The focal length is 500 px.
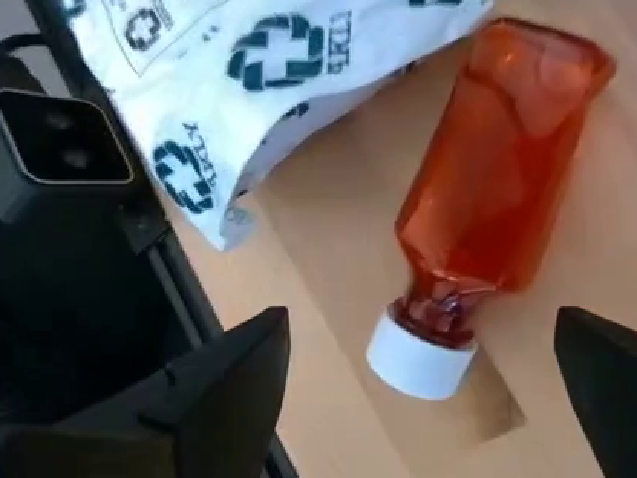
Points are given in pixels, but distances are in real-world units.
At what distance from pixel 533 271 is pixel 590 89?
48 mm

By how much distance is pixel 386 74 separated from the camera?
118 millimetres

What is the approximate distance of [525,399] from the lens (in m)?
0.148

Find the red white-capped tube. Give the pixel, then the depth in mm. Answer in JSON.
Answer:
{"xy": [495, 193], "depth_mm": 119}

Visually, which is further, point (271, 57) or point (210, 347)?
point (271, 57)

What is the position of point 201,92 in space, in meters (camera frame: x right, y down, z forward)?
(-0.029, -0.037, 0.128)

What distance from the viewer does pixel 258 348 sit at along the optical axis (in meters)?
0.086

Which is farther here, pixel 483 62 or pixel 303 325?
pixel 303 325

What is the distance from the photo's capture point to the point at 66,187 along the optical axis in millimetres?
194

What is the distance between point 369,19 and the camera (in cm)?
11.5

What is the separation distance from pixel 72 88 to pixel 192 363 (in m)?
0.201

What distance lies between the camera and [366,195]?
0.171 meters

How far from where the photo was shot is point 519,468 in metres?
0.150

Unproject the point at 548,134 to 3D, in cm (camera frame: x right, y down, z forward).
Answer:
(5.5, -2.5, 11.2)

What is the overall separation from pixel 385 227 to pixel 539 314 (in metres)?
0.057

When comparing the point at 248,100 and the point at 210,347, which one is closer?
the point at 210,347

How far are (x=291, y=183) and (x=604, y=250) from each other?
0.354 feet

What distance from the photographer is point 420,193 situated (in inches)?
5.03
